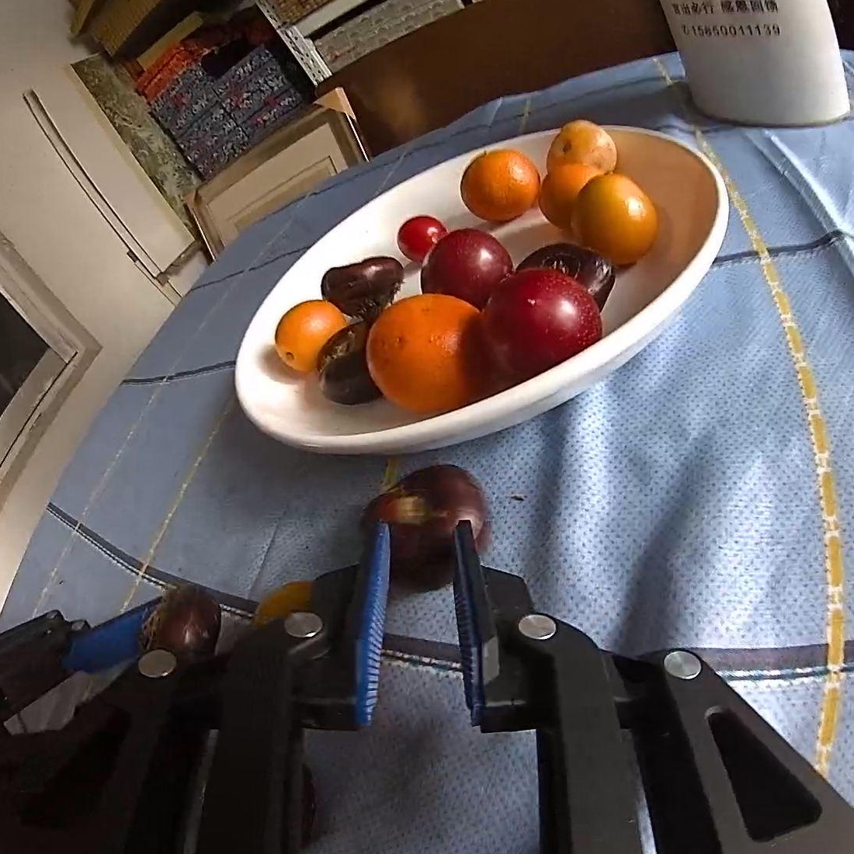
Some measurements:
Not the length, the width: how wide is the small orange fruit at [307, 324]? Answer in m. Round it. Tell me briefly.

In reality, the small orange fruit at [307, 324] is 0.04m wide.

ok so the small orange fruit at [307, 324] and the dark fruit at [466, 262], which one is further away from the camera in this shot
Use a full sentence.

Of the small orange fruit at [307, 324] and the dark fruit at [466, 262], the more remote from the camera is the small orange fruit.

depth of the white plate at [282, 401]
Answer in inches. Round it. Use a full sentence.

The estimated depth of the white plate at [282, 401] from the camera is 8in.

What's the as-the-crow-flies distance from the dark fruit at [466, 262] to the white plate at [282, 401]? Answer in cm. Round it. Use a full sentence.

The distance separating the dark fruit at [466, 262] and the white plate at [282, 401] is roughly 10cm.

